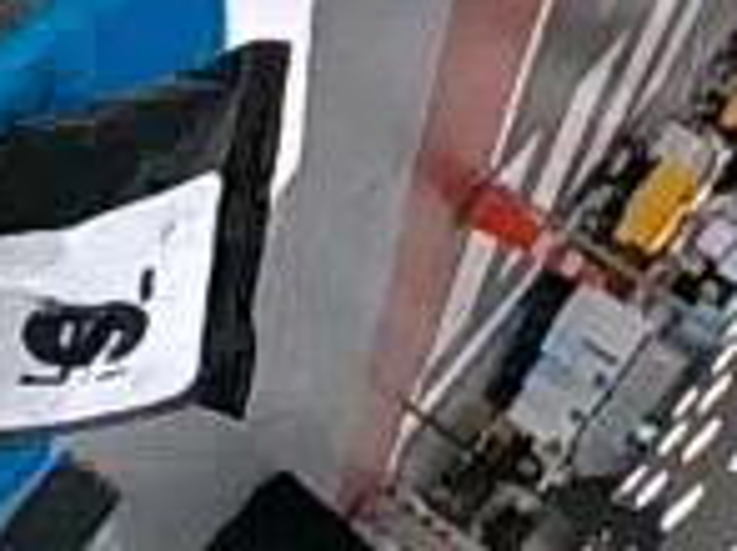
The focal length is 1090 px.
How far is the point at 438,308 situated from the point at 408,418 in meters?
1.366

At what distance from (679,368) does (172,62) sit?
10151 mm

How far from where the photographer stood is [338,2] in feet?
8.768

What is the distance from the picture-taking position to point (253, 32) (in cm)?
71.2

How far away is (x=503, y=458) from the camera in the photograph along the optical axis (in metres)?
9.158

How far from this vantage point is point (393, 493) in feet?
24.897

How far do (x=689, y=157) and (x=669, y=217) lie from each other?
54.6 centimetres

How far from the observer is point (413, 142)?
386.7cm

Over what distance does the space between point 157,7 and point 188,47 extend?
0.098 ft

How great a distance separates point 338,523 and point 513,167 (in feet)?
6.474

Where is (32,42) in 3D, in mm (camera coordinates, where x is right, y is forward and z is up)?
(-131, 417, 91)

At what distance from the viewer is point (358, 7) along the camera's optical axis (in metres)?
2.794

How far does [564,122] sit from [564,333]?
2.995 metres

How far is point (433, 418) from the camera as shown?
765.3 centimetres

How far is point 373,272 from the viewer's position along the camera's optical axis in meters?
4.363

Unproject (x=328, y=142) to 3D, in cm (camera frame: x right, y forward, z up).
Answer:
(-12.0, 316.0, 38.8)

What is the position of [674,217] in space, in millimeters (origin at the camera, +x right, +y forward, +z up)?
(2282, 8252, 435)

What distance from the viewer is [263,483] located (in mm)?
4771
